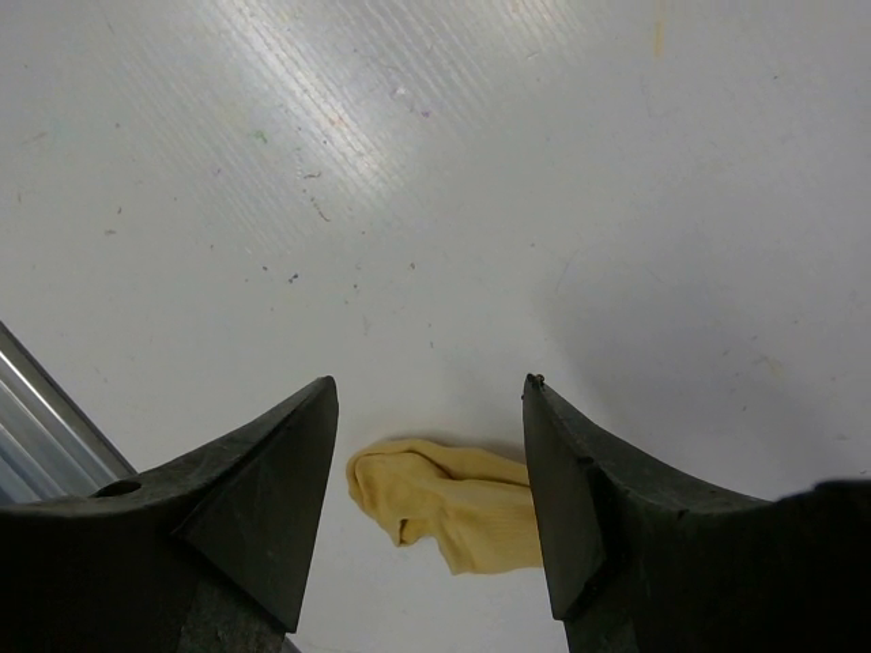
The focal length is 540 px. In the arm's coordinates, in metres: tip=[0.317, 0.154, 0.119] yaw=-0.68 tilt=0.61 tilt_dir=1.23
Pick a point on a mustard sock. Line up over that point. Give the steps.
Mustard sock: pixel (456, 517)
Going straight down, the gripper lands at: (489, 295)
Offset right in the picture ≈ -0.012 m
Offset up in the picture ≈ -0.117 m
Picture right, in the arm's axes = (cos(yaw), sin(yaw)) = (cos(-0.68), sin(-0.68)) = (0.778, -0.629)
Picture up, in the arm's axes = (-sin(yaw), cos(yaw)) = (0.629, 0.778)
Move = offset right · picture right + offset up · picture up = -0.012 · (0.778, -0.629) + (-0.117) · (0.629, 0.778) = (-0.083, -0.083) m
Target = tip + move = (0.317, 0.154) + (-0.083, -0.083) = (0.234, 0.071) m
Distance to move = √((-0.083)² + (-0.083)²) = 0.117 m
Lined up before moving (within 0.02 m)? 0.117 ≥ 0.02, so no
